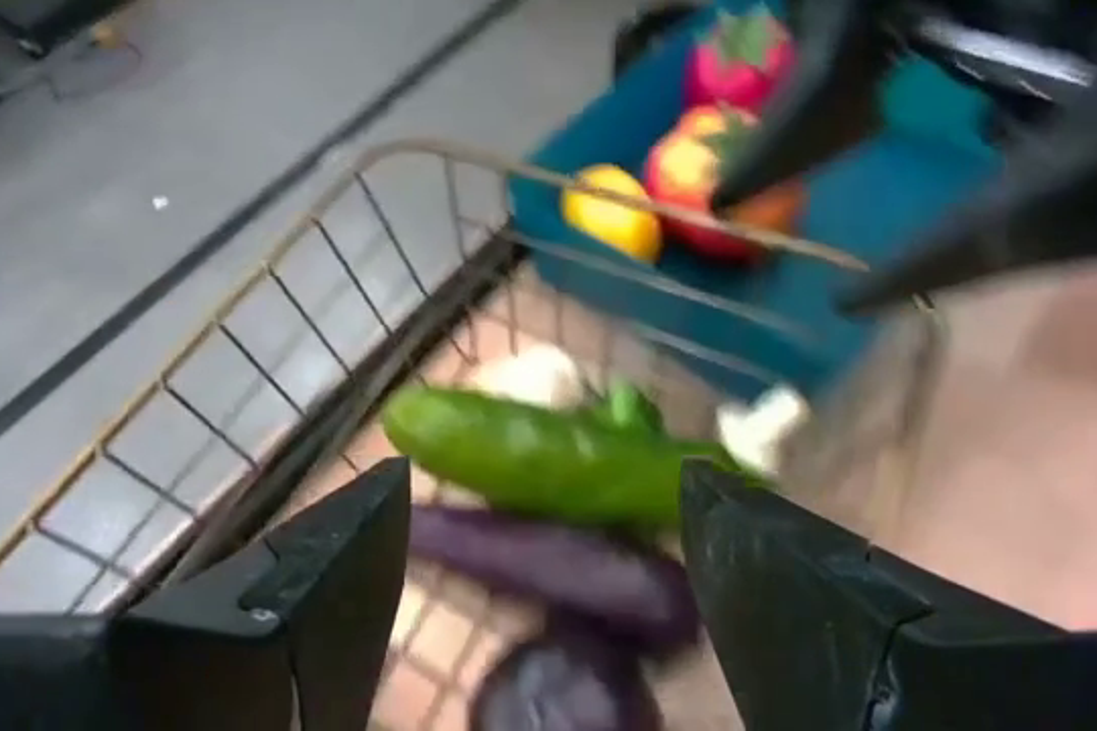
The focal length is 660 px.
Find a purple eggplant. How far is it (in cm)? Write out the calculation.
Location: (604, 579)
Edges: (543, 602), (573, 529)
Size in pixels = √((573 − 543)² + (602 − 529)²) = 79 px
Physical size ≈ 3.0 cm
Distance = focal length × physical size / size in pixels = 660 × 3.0 / 79 = 25.1 cm
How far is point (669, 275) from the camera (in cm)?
37.0
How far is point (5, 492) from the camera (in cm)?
134.8
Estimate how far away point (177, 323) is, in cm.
155.2
